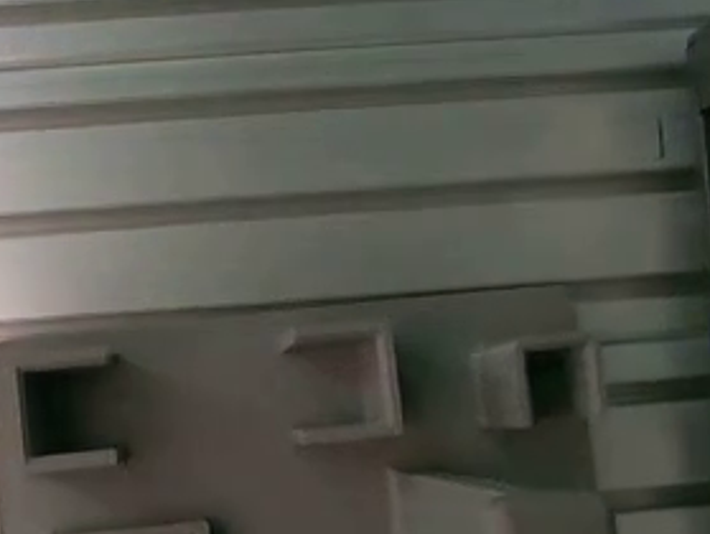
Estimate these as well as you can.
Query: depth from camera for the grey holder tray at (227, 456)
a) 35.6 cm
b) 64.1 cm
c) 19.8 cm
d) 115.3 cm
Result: a
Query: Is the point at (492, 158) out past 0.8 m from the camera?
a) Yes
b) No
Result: b
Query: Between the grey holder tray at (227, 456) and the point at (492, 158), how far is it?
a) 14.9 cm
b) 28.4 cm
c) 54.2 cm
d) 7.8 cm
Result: a
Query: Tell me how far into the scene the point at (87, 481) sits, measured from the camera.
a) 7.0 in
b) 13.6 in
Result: b
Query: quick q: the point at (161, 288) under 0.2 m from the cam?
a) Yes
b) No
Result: b
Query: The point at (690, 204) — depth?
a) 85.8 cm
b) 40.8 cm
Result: b
